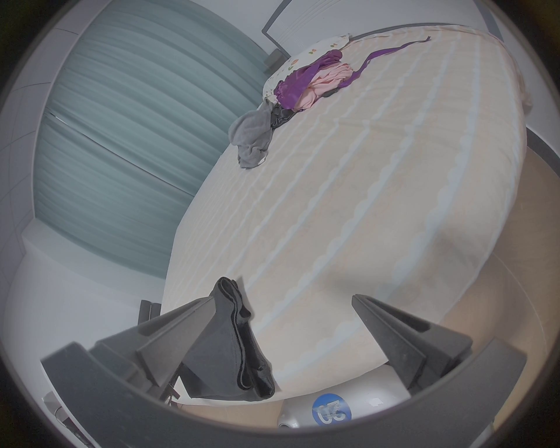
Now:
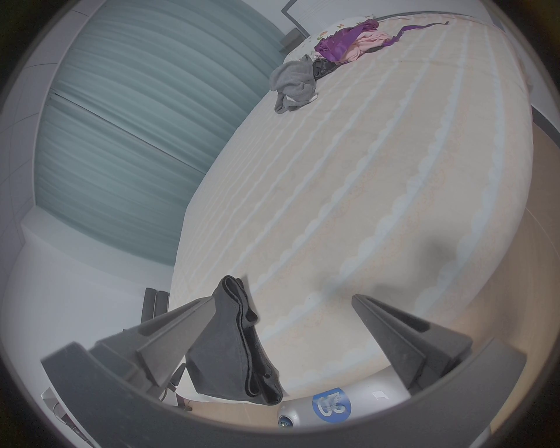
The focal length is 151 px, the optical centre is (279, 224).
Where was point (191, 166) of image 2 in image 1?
[180, 189]
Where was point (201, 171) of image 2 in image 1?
[190, 193]
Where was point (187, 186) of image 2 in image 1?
[178, 207]
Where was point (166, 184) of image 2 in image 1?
[158, 204]
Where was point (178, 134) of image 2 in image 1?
[167, 158]
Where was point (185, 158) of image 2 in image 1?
[175, 181]
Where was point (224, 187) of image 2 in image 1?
[198, 230]
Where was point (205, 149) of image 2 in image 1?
[193, 173]
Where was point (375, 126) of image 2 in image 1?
[279, 231]
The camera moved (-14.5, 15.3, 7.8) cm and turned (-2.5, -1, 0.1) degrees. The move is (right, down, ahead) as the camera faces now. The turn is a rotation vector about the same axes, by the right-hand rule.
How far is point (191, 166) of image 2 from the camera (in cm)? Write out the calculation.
In image 1: (180, 189)
Lens distortion: too large to triangulate
Depth by eye ≈ 140.8 cm
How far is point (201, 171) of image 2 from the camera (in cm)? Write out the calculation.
In image 1: (190, 193)
Lens distortion: too large to triangulate
Depth by eye ≈ 148.1 cm
